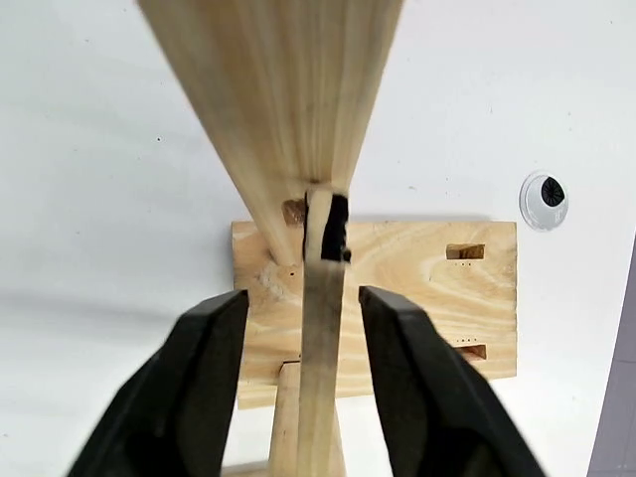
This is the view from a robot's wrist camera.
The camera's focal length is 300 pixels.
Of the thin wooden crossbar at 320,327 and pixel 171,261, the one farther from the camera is pixel 171,261.
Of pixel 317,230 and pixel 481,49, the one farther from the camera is pixel 481,49.
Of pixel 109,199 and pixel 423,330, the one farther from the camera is pixel 109,199.
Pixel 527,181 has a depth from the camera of 289 millimetres.
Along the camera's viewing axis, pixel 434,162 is 271 millimetres out.
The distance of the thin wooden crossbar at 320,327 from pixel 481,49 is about 325 millimetres.
